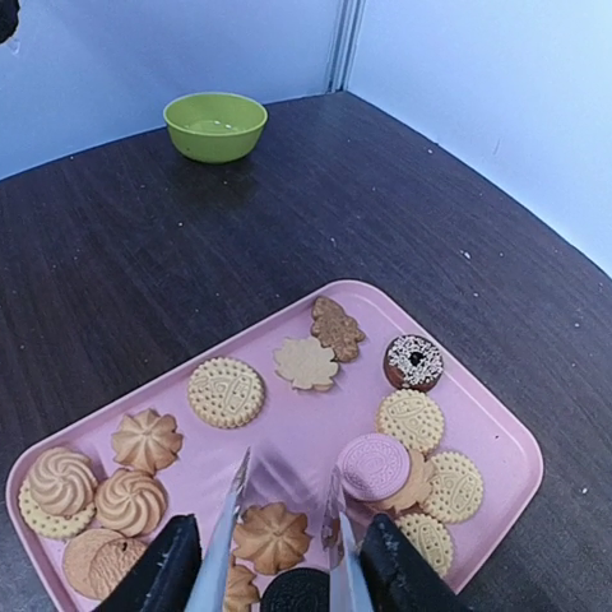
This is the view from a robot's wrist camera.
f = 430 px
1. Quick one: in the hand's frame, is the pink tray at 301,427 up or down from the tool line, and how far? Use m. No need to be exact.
down 0.09
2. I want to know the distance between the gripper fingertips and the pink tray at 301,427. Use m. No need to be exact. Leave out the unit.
0.18
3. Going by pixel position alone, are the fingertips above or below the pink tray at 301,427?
below
